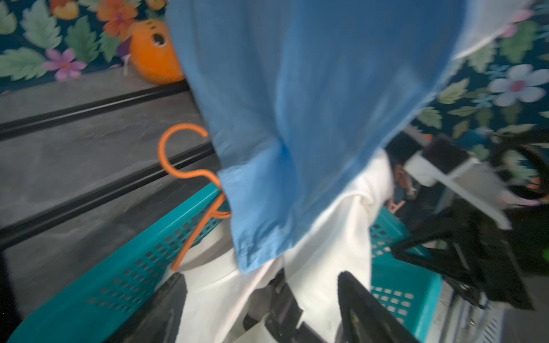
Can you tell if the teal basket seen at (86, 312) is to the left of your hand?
Yep.
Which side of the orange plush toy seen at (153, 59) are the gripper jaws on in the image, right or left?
Right.
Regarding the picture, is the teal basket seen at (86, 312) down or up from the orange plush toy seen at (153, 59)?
Down.
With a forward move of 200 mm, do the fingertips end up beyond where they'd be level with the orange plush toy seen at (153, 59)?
Nope.
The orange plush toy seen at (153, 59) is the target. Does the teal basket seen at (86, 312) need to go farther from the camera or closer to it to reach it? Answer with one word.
Farther.
